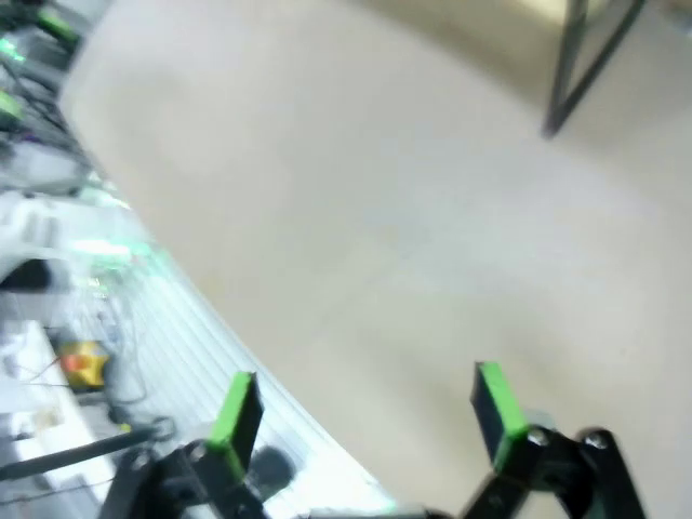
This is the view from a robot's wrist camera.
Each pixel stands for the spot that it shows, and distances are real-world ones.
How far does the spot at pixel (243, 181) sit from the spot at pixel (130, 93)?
I get 32.7 cm.
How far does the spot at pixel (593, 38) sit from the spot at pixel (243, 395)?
I get 41.6 cm.
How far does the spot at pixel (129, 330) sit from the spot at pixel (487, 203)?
I get 73.1 cm.
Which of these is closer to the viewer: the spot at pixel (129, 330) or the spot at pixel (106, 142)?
The spot at pixel (106, 142) is the nearer one.
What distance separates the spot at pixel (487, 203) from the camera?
Its depth is about 32.9 cm.
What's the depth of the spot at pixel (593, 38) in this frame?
It's 28.0 cm away.
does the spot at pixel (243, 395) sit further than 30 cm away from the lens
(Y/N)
N
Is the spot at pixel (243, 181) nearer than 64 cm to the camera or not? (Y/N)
Y
